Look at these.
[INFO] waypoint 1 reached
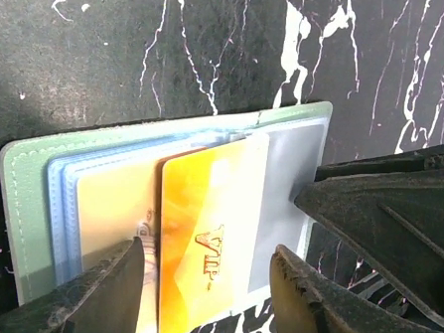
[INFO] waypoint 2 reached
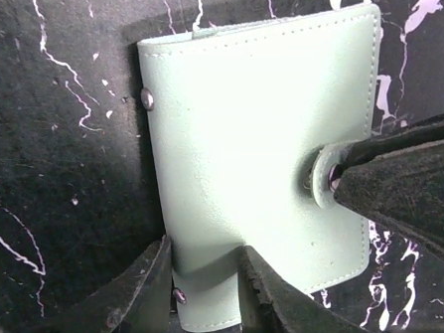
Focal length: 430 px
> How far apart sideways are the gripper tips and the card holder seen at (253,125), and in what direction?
1.6 centimetres right.
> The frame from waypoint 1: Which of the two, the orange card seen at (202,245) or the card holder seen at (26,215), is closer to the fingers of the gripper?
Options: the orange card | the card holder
the orange card
